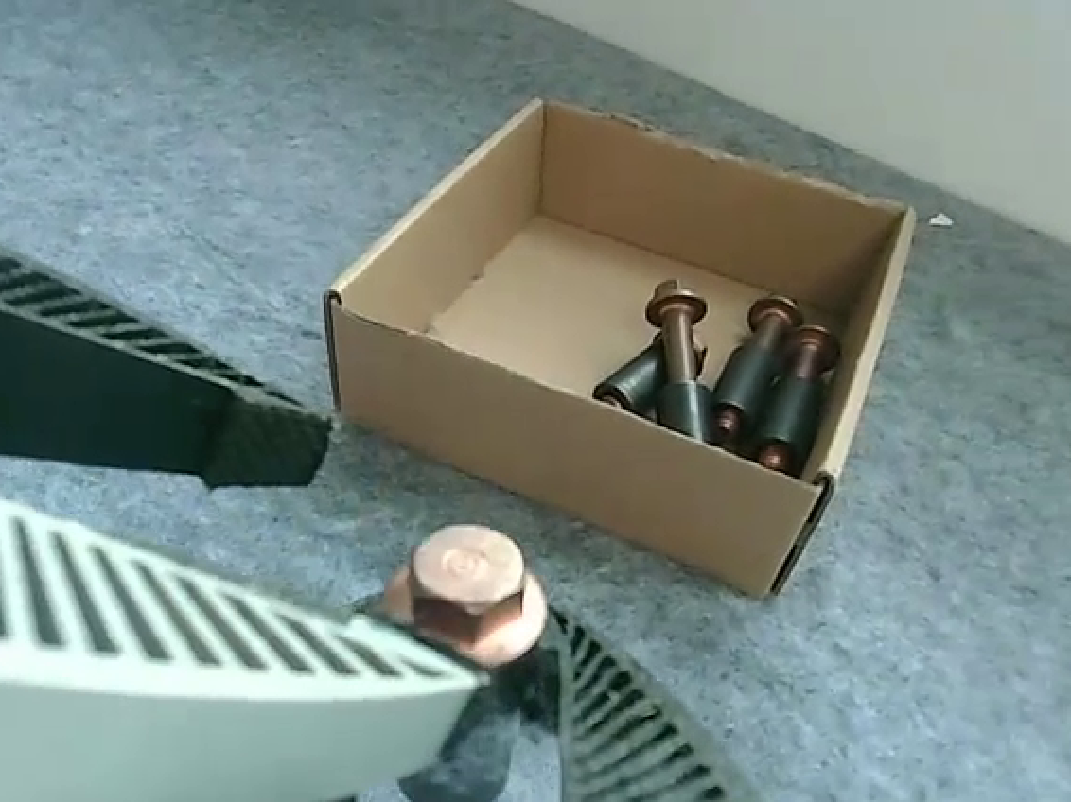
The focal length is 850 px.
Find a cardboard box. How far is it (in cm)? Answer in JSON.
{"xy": [475, 326], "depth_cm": 32.3}
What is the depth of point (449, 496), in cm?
26.7
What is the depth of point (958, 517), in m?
0.277
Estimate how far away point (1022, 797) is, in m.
0.213
